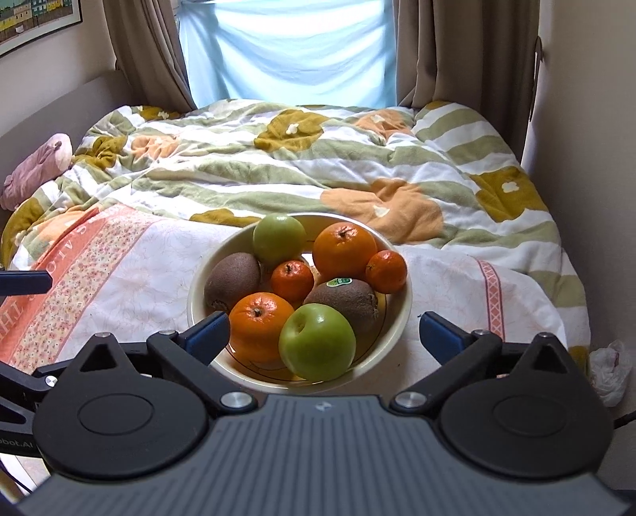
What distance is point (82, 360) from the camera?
0.062 meters

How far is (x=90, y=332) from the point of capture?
10.03 inches

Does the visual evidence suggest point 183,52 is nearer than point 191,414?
No

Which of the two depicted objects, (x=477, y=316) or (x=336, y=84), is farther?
(x=336, y=84)

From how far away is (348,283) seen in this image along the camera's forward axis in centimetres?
23.6

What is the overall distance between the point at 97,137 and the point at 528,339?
1568 millimetres

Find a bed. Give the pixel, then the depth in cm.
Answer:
[278,167], 80.4 cm

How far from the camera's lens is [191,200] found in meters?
0.777

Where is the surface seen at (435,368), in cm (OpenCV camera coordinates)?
(9.5, 10.4, 22.0)

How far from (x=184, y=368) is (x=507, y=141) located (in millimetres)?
1417

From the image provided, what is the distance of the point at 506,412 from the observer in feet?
0.149

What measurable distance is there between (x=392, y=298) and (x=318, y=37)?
139.2 cm

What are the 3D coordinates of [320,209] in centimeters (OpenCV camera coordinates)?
(-0.2, -7.6, 65.0)

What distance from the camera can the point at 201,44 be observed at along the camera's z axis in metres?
1.266

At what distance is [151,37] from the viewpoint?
1.066 meters

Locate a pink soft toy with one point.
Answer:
[35,167]

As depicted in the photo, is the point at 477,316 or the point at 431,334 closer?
the point at 431,334

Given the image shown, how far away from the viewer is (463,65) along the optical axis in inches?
34.30

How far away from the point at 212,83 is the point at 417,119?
114.1 centimetres
